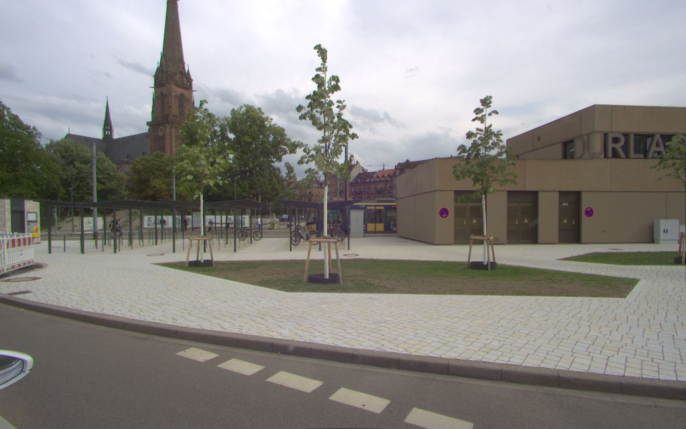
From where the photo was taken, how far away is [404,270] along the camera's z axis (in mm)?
12465

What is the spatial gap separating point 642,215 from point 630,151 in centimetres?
353

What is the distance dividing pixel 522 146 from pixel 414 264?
1773cm

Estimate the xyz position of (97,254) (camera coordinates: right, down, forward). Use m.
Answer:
(-11.34, 1.48, 16.16)

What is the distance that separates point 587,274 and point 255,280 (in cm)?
971

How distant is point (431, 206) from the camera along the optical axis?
64.7 feet

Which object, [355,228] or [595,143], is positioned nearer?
[595,143]

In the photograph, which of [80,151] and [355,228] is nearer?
[355,228]

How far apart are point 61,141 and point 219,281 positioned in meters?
77.6

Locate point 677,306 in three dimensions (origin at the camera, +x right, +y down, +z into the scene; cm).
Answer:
(613, 151, 644)

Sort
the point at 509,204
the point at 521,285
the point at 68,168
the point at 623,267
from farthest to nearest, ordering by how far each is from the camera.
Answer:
the point at 68,168, the point at 509,204, the point at 623,267, the point at 521,285

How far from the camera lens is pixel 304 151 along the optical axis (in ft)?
30.0

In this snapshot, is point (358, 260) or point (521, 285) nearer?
point (521, 285)

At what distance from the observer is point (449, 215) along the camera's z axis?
18.9 meters

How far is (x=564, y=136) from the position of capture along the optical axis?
72.1ft

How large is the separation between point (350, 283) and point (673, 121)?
22.5 metres

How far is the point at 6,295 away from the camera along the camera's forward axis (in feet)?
23.0

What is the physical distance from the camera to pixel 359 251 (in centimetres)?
1758

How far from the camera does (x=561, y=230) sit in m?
19.8

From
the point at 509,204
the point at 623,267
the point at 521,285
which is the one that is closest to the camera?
the point at 521,285

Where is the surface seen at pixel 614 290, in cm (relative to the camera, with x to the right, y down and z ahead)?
(619, 153, 801)

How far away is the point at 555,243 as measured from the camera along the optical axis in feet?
64.2

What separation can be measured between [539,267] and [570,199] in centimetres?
1028
